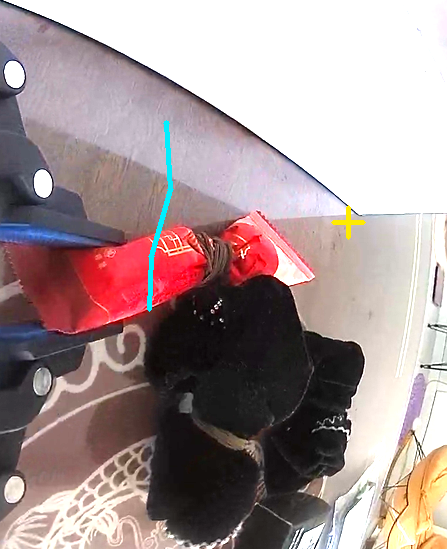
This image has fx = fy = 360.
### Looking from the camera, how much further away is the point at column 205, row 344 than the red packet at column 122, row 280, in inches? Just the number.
1.2

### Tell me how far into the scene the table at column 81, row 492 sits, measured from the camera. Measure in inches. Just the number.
4.9

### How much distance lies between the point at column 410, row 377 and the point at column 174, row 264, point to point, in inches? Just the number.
15.7

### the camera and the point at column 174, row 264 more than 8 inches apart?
No.

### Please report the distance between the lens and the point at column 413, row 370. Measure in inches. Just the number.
15.9

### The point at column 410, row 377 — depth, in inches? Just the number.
15.7

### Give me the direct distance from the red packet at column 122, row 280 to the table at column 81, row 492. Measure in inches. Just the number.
3.9

